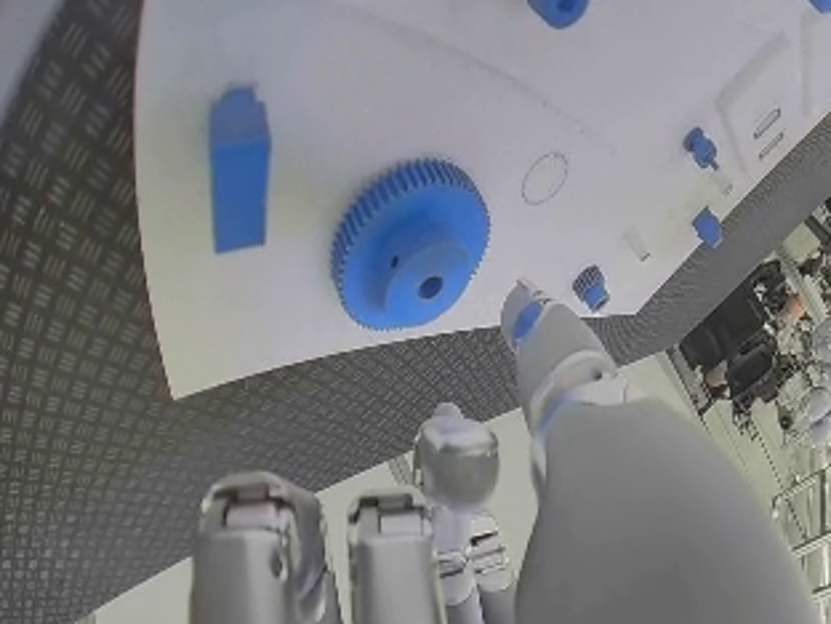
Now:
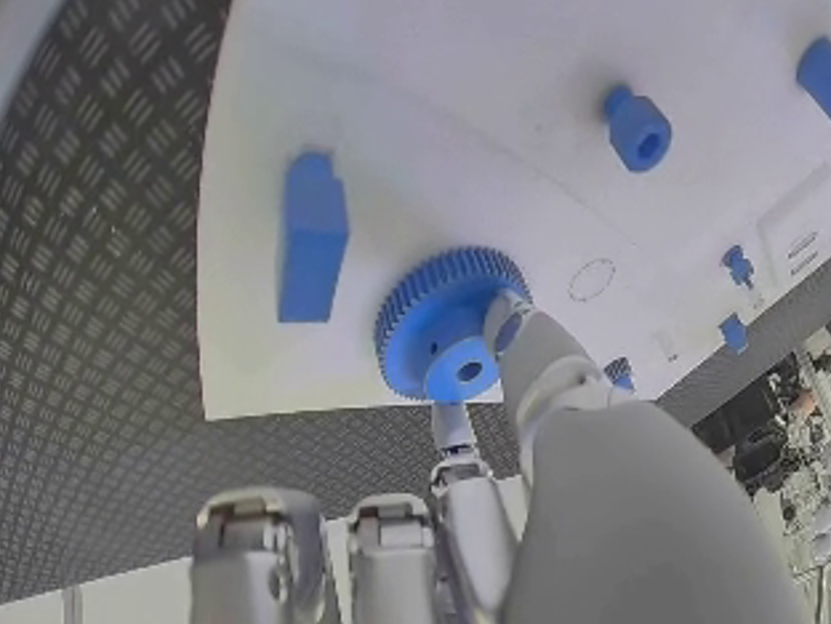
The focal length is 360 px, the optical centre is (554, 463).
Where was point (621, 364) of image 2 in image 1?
[593, 272]
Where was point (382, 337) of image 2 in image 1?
[338, 270]
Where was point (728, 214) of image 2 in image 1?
[681, 93]
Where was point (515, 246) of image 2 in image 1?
[459, 150]
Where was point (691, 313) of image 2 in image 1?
[658, 207]
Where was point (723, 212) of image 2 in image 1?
[674, 89]
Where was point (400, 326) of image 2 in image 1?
[355, 250]
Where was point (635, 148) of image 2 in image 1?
[554, 4]
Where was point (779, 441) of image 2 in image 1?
[769, 350]
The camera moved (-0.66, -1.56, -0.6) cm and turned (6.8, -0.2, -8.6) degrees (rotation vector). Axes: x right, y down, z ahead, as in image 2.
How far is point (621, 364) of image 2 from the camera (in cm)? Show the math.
Match in image 1: (593, 272)
Lens distortion: too large to triangulate
Estimated depth ≈ 24.8 cm
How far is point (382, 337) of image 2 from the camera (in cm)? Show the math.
Match in image 1: (338, 270)
Lens distortion: too large to triangulate
Estimated depth ≈ 11.2 cm
